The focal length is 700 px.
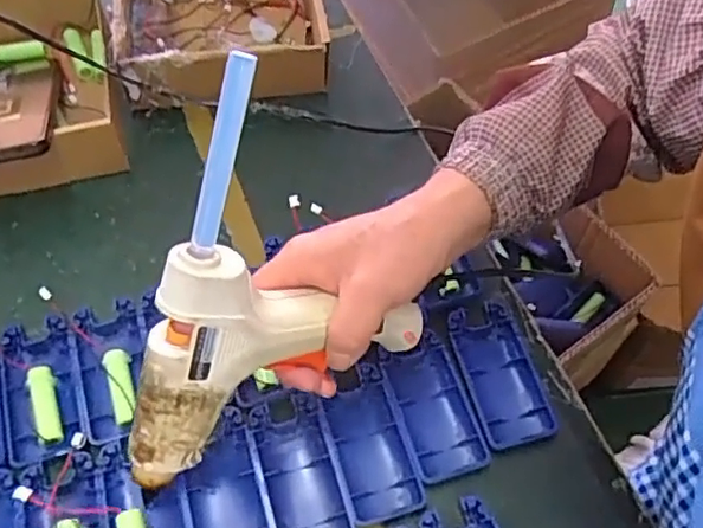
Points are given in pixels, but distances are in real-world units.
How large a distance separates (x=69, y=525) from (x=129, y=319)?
13.1 cm

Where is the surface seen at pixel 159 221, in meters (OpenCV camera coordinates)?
(-0.144, -0.031, 0.519)

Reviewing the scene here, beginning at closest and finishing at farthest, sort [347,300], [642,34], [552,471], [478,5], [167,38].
[347,300] < [642,34] < [552,471] < [167,38] < [478,5]

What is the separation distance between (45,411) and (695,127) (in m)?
0.407

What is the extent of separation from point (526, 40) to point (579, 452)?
0.621 m

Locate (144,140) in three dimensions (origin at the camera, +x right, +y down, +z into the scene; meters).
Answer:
(-0.163, -0.098, 0.548)

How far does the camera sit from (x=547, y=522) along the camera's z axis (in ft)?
1.354

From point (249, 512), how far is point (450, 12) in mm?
1005

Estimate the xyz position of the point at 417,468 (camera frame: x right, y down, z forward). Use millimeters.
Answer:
(39, 122, 416)

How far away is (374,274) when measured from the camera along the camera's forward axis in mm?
343

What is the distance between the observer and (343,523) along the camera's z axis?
0.404 m

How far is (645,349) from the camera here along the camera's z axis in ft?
3.217

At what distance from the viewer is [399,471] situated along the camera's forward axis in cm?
42.0

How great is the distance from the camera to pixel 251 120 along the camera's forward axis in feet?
1.816

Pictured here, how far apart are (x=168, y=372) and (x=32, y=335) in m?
0.168

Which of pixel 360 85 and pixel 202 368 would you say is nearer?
pixel 202 368

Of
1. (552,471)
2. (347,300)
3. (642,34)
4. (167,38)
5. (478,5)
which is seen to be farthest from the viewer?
(478,5)

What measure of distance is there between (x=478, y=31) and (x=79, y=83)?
84.7cm

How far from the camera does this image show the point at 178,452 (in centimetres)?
37.4

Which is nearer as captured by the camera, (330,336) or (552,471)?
(330,336)

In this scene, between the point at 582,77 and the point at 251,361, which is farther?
the point at 582,77

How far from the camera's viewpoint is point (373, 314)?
0.345 meters

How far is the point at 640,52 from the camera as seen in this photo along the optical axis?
0.388 metres
